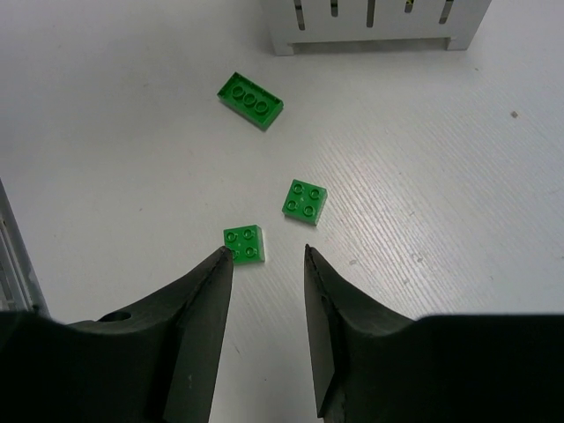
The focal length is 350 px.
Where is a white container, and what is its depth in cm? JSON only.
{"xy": [296, 21], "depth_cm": 31.6}
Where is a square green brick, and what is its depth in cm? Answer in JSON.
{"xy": [243, 240], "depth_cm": 30.9}
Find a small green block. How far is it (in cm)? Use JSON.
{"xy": [243, 96], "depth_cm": 34.9}
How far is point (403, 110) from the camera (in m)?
0.327
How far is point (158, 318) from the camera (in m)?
0.075
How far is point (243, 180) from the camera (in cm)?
34.1
